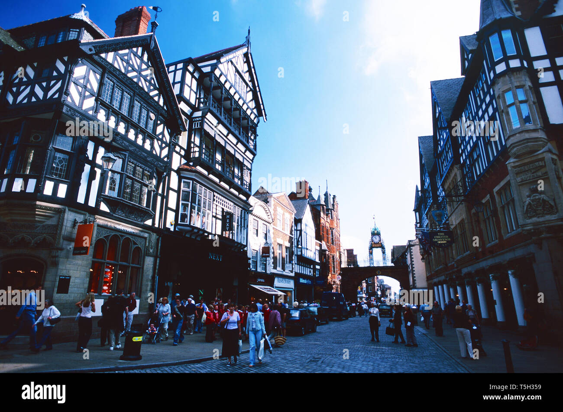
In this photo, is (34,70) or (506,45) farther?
(506,45)

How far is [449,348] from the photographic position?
11828mm

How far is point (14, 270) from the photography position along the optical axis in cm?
1040

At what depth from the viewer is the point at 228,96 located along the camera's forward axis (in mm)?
22562

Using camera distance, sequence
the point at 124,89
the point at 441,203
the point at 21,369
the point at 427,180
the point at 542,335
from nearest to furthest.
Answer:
the point at 21,369 < the point at 542,335 < the point at 124,89 < the point at 441,203 < the point at 427,180

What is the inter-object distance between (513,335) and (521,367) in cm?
879

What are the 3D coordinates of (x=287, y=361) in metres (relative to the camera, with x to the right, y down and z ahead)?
(0.18, 4.85, 9.37)

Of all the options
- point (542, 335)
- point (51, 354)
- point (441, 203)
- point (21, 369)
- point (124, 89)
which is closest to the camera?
point (21, 369)

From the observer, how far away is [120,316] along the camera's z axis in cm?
1007

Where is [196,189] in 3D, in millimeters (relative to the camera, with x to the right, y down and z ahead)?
(-5202, -979, 18391)

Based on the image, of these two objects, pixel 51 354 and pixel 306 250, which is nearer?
pixel 51 354

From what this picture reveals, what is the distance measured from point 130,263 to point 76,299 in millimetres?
3106

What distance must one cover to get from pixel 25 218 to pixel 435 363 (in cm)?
1437

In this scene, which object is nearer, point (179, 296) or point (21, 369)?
point (21, 369)

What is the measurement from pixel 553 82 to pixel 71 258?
22.0m

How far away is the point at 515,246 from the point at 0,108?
2318 cm

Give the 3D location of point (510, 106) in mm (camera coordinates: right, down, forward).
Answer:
(10745, -4656, 14125)

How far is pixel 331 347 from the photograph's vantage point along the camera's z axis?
12555 millimetres

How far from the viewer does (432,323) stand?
27.7 m

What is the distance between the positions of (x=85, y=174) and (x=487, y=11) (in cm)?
2138

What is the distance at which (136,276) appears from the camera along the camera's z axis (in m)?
14.6

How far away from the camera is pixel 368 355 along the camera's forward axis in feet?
34.3

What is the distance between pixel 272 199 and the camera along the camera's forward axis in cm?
3328
